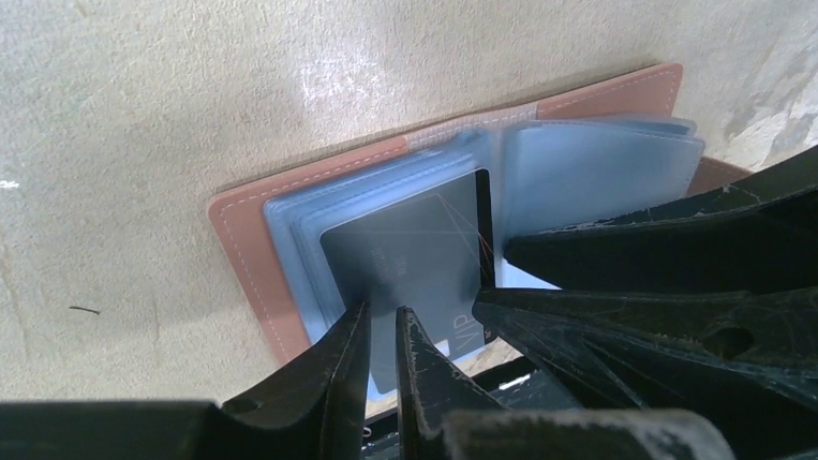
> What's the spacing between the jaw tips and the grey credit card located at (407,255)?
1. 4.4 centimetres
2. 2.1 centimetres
2. 2.1 centimetres
